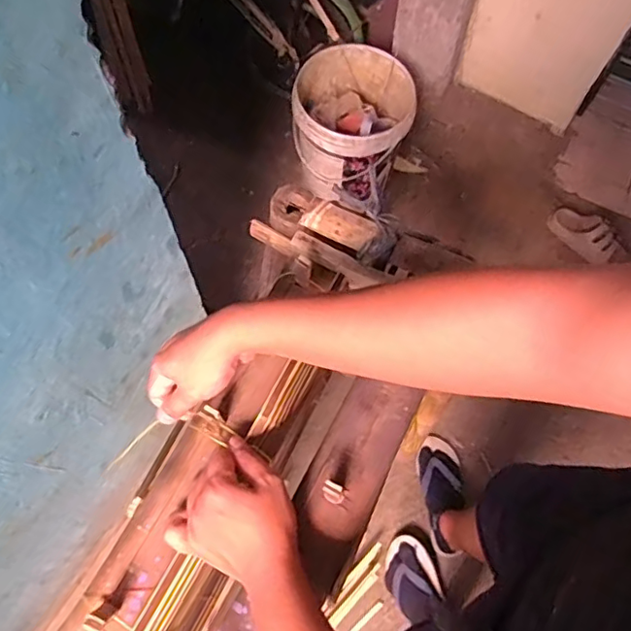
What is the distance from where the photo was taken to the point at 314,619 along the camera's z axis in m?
0.449

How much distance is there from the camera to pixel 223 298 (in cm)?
176.7

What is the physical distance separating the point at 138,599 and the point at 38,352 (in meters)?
0.324

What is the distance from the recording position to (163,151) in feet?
5.594

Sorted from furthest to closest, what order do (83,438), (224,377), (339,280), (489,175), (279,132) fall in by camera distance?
(279,132)
(489,175)
(83,438)
(339,280)
(224,377)

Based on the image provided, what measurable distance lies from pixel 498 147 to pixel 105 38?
1230mm

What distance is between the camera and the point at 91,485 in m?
1.095

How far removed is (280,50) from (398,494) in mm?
1275

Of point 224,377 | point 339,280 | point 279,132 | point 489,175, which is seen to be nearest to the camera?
point 224,377

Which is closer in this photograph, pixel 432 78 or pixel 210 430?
pixel 210 430

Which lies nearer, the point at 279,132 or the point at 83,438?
the point at 83,438

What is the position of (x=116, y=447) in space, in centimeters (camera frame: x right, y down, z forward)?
(-36.2, 24.0, 106.0)

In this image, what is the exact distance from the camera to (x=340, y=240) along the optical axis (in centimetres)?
64.4

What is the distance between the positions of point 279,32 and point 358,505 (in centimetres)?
145.9

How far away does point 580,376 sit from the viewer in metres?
0.360

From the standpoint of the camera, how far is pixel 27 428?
2.539 feet

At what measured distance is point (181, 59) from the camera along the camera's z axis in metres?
1.742

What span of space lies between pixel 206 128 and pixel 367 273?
1.329 metres

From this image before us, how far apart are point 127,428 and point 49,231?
53.5 cm

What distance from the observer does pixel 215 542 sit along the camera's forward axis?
1.664 feet

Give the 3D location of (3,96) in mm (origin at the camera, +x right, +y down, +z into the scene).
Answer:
(-252, -178, 468)

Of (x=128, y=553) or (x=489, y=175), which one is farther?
(x=489, y=175)

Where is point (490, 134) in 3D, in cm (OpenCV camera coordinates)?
(56.0, -57.9, 179.9)
